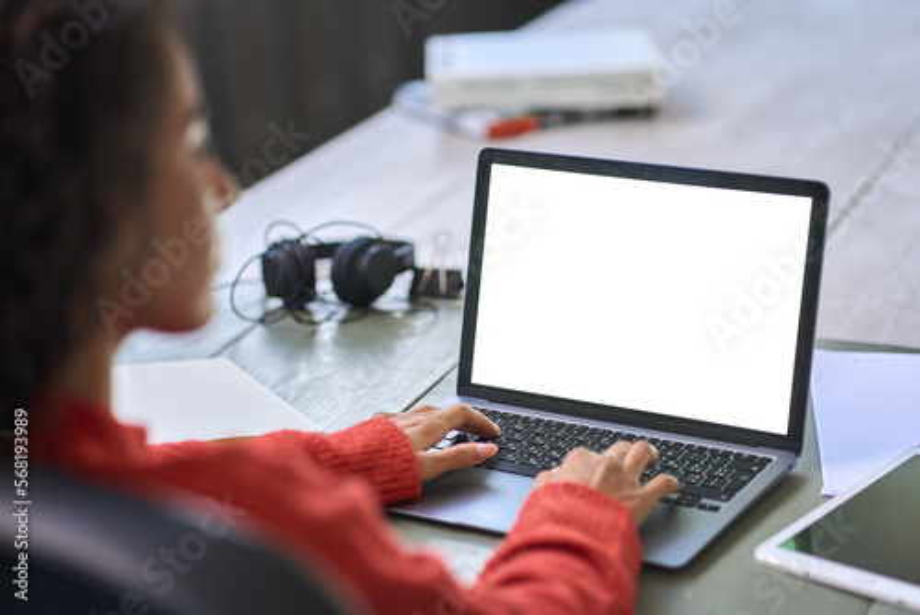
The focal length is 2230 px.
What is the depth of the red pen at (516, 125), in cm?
273.7
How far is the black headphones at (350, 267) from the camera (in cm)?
212.9
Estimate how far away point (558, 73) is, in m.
2.782
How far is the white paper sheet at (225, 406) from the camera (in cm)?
191.3
